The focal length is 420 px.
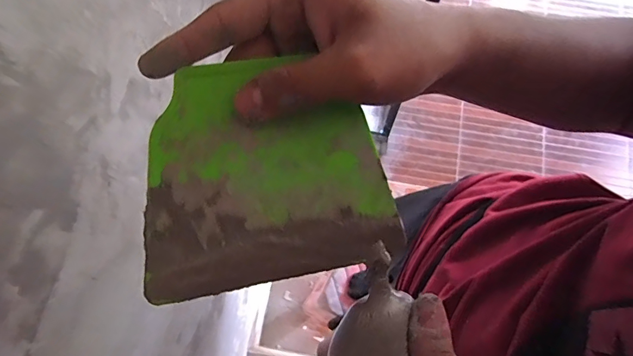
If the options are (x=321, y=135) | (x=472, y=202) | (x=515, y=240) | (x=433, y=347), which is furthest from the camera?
(x=472, y=202)

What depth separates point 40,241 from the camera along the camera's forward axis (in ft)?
0.890

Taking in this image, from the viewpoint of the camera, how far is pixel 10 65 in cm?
22.3

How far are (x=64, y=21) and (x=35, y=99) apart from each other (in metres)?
0.053

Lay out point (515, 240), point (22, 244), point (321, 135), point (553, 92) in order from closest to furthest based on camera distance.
1. point (321, 135)
2. point (22, 244)
3. point (553, 92)
4. point (515, 240)

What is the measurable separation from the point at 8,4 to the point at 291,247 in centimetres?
19.0

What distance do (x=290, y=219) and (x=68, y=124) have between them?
17.6 cm

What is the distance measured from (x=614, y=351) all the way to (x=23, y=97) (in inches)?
13.80

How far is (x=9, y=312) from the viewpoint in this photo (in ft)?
0.835

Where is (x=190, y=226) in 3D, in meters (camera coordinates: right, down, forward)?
(-0.059, 0.023, 0.198)

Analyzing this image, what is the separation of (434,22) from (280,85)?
8.0cm

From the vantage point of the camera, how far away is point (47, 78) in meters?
0.252

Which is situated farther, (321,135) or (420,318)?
(321,135)

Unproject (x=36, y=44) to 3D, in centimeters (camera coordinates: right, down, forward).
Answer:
(-15.8, -7.5, 23.9)

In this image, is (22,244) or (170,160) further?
(22,244)

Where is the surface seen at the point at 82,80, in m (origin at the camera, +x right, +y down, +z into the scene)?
(-0.158, -0.066, 0.287)

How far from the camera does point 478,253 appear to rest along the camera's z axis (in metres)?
0.388

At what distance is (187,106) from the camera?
0.644ft

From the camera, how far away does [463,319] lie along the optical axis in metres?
0.354

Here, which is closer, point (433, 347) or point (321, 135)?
point (433, 347)

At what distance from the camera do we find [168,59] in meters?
0.191

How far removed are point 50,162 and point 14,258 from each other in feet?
0.200

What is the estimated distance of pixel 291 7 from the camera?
0.611 ft
